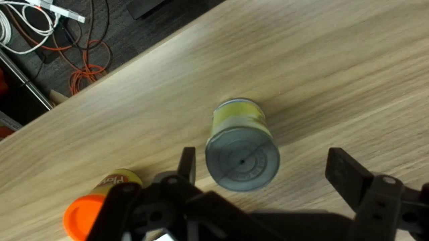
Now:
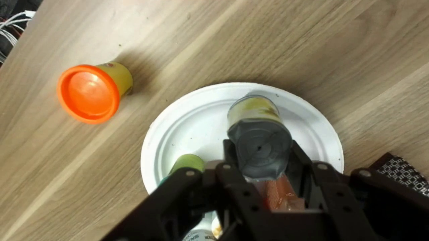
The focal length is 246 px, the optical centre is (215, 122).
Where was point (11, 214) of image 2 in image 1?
out of view
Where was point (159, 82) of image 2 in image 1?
hidden
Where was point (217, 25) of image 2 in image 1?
hidden
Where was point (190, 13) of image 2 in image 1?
hidden
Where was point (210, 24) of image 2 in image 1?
hidden
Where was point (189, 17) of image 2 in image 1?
hidden
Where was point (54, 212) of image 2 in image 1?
out of view
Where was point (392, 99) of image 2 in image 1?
out of view
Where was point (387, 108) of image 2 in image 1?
out of view
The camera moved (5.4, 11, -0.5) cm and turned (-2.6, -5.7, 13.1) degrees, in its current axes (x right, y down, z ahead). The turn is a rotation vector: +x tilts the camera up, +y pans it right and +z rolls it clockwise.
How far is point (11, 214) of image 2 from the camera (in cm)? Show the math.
Match in image 1: out of view, so can't triangulate
Depth by eye ≈ 35.2 cm
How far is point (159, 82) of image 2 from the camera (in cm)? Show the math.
Match in image 1: hidden, so can't triangulate
Depth by eye ≈ 25.3 cm
